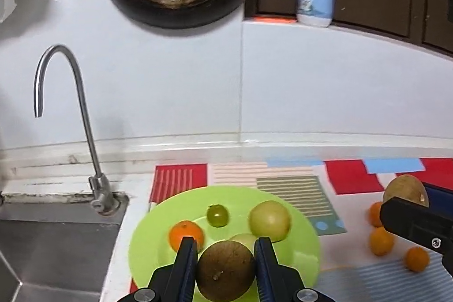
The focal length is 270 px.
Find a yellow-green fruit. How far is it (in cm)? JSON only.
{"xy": [269, 220], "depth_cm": 29.7}
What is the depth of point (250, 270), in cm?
10.6
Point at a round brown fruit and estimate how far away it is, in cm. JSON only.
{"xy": [226, 272], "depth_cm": 10.3}
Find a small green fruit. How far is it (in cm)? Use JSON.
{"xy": [218, 216], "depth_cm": 33.1}
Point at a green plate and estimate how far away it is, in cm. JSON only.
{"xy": [149, 252], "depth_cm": 29.0}
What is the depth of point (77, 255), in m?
0.323
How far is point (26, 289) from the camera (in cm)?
26.6
